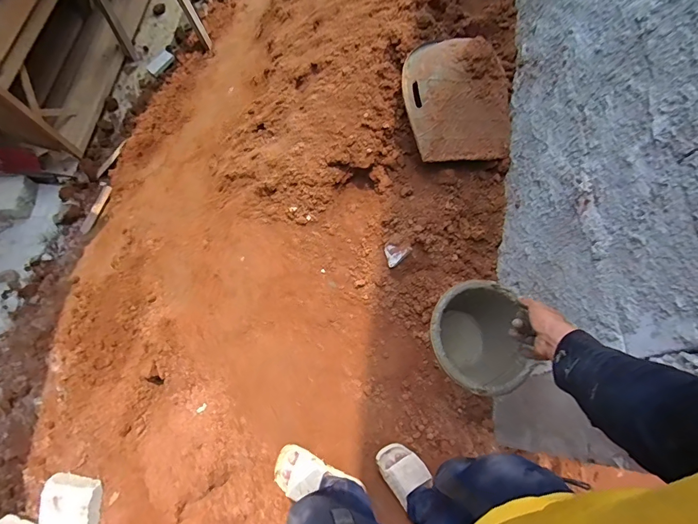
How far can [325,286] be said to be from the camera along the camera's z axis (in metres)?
1.35

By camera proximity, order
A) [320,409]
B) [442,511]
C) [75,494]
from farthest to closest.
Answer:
1. [75,494]
2. [320,409]
3. [442,511]

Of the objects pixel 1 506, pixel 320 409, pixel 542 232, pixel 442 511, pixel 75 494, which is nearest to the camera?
pixel 442 511

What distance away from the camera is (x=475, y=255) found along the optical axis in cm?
139.9

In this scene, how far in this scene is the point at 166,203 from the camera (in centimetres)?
176.9

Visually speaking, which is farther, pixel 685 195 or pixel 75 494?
pixel 75 494

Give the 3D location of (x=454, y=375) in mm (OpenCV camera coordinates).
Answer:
(234, 250, 843)

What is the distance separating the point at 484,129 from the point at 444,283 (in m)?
0.55

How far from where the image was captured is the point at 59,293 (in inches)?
68.61

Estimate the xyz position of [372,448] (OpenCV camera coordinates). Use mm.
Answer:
(80, 626, 1277)

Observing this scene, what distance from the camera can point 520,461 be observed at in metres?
0.65

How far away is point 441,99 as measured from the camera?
3.884 ft

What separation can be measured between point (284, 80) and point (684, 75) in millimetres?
1490

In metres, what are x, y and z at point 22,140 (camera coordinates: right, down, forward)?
(-1.793, -0.669, 2.094)

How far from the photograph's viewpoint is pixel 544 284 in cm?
105.6

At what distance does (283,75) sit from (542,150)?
3.941 feet

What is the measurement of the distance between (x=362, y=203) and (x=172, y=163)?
1074 mm

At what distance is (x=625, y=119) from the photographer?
0.80m

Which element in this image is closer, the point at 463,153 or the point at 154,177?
the point at 463,153

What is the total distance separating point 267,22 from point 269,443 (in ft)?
7.31

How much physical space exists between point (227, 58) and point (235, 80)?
0.26 m

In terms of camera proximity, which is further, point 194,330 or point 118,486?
point 118,486

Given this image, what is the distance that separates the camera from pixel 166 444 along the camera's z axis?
1264mm
